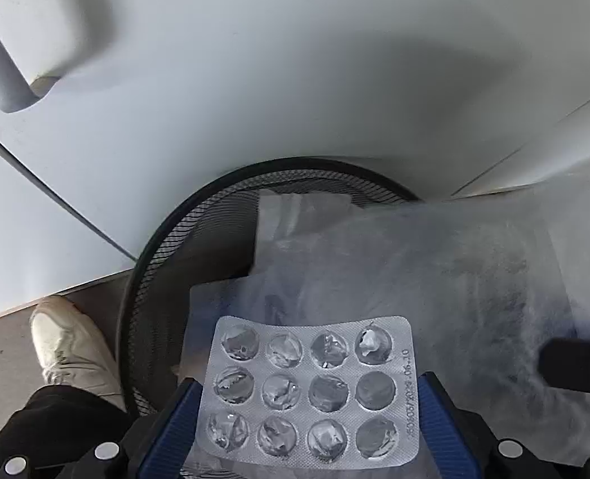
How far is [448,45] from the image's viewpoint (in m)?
0.146

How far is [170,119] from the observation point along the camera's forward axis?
160mm

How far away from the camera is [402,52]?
0.149m

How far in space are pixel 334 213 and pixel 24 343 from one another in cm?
51.5

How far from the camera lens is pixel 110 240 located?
275 mm

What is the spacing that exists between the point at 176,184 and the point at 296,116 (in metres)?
0.097

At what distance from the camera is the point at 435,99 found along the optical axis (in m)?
0.204

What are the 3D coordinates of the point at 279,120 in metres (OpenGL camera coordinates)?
(-0.009, 0.069, -0.194)

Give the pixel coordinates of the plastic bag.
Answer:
(479,309)

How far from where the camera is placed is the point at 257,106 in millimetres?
174

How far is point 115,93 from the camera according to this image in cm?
12.6

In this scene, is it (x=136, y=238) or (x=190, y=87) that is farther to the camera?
(x=136, y=238)

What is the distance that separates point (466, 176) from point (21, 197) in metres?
0.444

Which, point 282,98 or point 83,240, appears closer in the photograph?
point 282,98

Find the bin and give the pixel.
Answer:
[152,309]

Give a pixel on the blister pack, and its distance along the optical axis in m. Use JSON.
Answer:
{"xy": [310, 393], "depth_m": 0.116}

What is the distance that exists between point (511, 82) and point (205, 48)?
0.633 feet

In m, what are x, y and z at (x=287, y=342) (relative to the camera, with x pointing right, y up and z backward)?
(-0.003, -0.039, -0.129)

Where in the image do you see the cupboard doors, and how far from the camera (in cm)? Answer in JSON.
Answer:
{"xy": [310, 84], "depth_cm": 16.5}

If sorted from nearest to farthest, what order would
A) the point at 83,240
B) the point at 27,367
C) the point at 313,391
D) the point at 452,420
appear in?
the point at 452,420
the point at 313,391
the point at 83,240
the point at 27,367

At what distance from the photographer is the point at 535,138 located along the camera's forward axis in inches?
11.49
